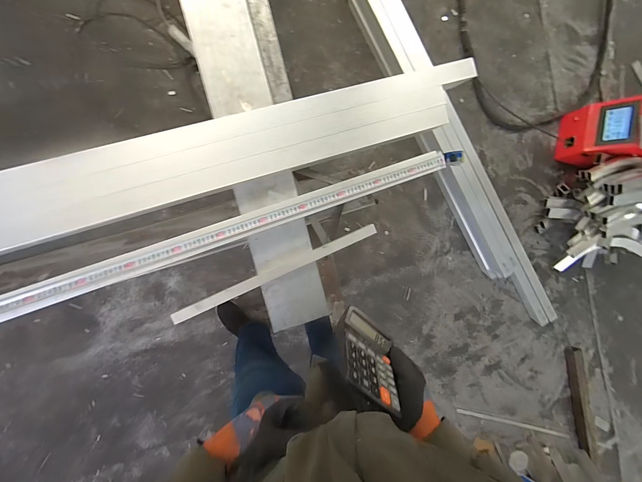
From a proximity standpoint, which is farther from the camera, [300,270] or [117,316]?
[117,316]

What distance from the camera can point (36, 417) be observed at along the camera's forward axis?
3.717 ft

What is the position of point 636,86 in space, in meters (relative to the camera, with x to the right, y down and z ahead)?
(1.658, -0.814, 1.614)

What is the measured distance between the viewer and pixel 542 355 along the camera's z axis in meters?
1.58

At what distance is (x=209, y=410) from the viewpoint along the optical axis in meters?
1.30

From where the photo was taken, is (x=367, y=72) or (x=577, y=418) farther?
(x=577, y=418)

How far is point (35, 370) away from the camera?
3.702 feet

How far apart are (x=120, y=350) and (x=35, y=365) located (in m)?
0.28

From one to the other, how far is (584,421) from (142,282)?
2.26m

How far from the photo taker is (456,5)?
1487 millimetres

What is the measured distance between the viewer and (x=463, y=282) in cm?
149.6

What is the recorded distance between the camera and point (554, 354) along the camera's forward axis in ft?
5.22

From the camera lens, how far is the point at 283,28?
4.190ft

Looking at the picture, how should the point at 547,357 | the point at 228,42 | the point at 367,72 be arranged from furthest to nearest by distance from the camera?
the point at 547,357 → the point at 367,72 → the point at 228,42

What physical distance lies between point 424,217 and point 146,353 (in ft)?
4.42

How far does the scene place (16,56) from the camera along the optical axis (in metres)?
1.15

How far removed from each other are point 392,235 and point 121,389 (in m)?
1.31

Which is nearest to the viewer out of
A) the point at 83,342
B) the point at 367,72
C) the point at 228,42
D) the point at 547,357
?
the point at 228,42

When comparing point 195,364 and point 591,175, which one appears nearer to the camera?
point 195,364

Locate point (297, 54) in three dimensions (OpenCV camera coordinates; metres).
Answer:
(-0.098, -0.797, 1.325)

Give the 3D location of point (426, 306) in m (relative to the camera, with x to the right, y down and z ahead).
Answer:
(0.508, 0.312, 1.474)

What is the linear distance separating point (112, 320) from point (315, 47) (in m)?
1.41

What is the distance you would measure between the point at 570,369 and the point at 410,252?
42.53 inches
